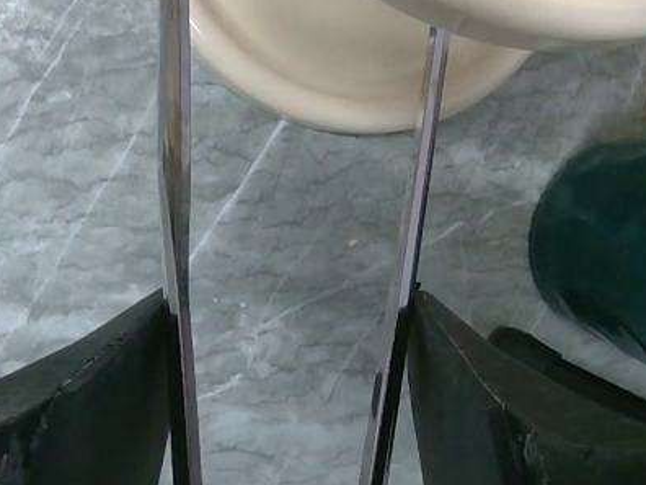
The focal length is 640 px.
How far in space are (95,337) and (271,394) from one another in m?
0.15

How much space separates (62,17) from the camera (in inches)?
8.04

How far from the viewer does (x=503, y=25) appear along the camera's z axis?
10.1 centimetres

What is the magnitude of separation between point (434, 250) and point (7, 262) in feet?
0.52

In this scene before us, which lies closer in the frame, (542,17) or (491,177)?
(542,17)

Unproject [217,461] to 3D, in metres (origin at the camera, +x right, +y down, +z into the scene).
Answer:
(-0.041, 0.084, 0.250)

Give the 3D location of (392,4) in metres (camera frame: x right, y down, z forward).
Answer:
(0.012, -0.040, 0.106)

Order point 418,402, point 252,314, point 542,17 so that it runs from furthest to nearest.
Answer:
point 252,314 > point 418,402 > point 542,17

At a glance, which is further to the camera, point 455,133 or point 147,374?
point 455,133

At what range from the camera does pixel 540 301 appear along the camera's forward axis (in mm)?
280

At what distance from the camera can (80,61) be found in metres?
0.21

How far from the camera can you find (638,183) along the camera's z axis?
22.0cm

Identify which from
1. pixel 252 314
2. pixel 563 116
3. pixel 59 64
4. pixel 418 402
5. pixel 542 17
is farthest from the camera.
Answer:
pixel 563 116

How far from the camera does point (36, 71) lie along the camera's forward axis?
0.20 metres

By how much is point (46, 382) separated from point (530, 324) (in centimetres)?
23.1

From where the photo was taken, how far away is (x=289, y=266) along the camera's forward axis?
243mm

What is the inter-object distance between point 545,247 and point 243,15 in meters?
0.15

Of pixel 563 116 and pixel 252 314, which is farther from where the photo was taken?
pixel 563 116

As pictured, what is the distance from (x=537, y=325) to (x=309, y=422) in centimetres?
10.8

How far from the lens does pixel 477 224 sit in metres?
0.26

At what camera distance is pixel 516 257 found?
0.27 metres

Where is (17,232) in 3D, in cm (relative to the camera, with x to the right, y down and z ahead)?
(-10.2, -0.3, 21.3)

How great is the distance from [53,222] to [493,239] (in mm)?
170
